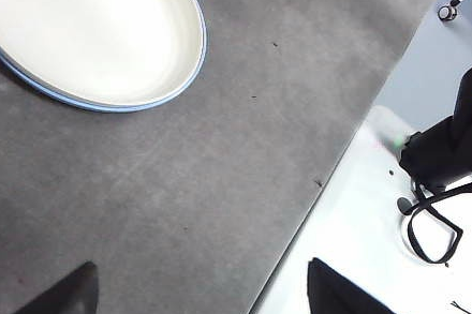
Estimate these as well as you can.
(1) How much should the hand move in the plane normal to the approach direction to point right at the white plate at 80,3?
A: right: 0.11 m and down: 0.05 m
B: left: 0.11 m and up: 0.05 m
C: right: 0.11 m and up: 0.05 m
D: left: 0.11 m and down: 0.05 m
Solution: B: left: 0.11 m and up: 0.05 m
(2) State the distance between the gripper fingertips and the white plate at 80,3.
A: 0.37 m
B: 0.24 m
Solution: A: 0.37 m
